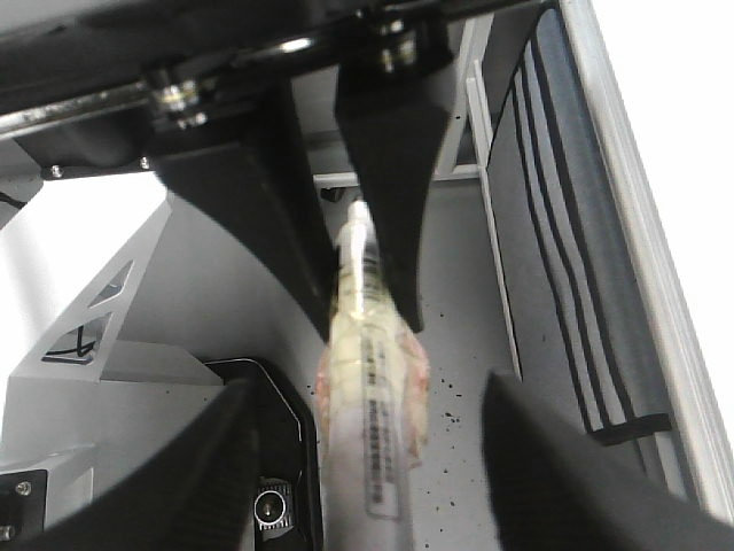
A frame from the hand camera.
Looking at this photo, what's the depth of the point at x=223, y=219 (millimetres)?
112 millimetres from the camera.
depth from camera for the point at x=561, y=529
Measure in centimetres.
7.5 centimetres or so.
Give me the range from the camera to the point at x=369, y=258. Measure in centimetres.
Looks like 13.8 centimetres.
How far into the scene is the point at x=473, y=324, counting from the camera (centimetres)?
Roughly 116.8 centimetres from the viewpoint.
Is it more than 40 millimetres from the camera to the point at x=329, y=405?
yes
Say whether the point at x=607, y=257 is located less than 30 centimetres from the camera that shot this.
no
